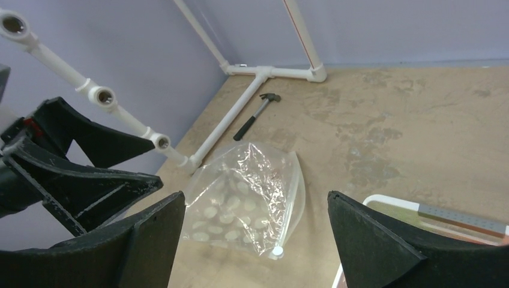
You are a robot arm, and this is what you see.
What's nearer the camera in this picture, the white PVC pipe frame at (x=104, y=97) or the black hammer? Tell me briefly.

Looks like the white PVC pipe frame.

